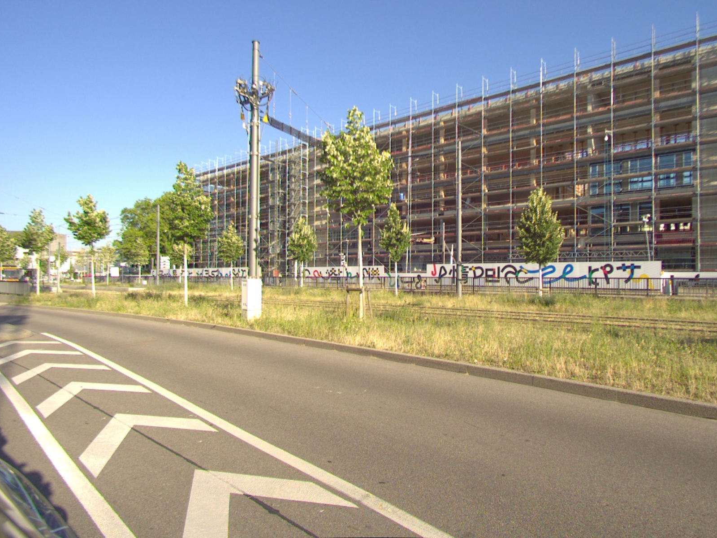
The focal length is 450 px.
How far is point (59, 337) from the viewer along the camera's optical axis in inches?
454

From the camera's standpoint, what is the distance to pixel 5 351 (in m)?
9.34

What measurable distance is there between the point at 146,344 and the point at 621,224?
39.4m

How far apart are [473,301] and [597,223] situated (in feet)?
81.0

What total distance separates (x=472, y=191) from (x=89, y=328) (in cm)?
4711

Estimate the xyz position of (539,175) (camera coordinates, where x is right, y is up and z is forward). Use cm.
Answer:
(1874, 935, 4550)

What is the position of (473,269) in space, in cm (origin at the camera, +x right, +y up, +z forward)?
(1073, -3, 4124)

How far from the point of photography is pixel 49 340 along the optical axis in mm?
11113

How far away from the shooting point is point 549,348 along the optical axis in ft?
26.8

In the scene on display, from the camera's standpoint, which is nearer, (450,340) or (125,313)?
(450,340)

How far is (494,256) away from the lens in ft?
153

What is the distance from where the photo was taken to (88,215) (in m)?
25.3

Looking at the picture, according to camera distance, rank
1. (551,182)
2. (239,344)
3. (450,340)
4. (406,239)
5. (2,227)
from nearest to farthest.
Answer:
(450,340) → (239,344) → (406,239) → (2,227) → (551,182)

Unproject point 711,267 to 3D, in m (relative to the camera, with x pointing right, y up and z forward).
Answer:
(28.52, 0.12, 34.94)

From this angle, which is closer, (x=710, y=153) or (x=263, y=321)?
(x=263, y=321)

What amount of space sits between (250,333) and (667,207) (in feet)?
149

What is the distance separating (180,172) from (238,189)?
58.4 m

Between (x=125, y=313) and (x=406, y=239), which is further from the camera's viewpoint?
(x=406, y=239)

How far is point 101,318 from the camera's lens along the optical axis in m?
17.1

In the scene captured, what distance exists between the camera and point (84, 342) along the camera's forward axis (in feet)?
34.6

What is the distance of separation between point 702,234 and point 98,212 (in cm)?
4374

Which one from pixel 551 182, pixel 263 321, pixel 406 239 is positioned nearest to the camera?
pixel 263 321

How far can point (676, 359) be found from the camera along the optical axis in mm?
7186
